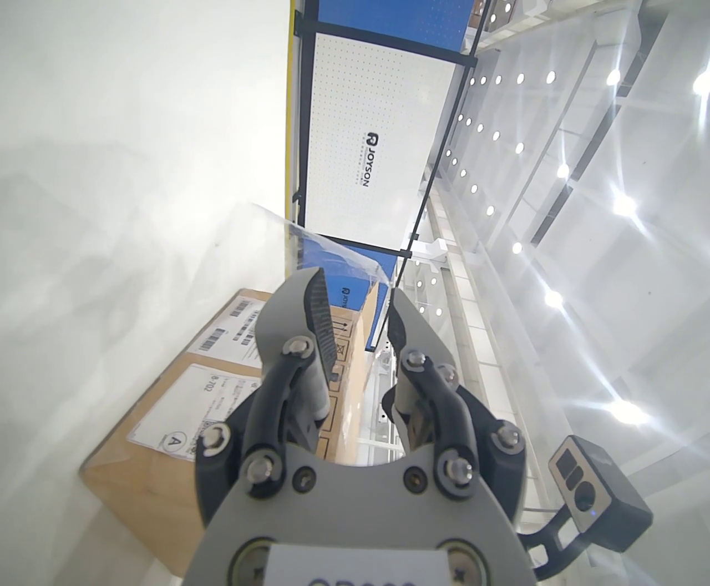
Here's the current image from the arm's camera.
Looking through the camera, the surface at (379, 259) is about 2.605 m away.
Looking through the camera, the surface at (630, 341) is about 3.584 m away.
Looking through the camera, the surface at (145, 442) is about 0.171 m away.
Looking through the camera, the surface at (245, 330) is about 0.276 m away.
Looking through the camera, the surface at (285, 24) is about 0.295 m away.
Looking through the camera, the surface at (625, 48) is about 3.613 m away.
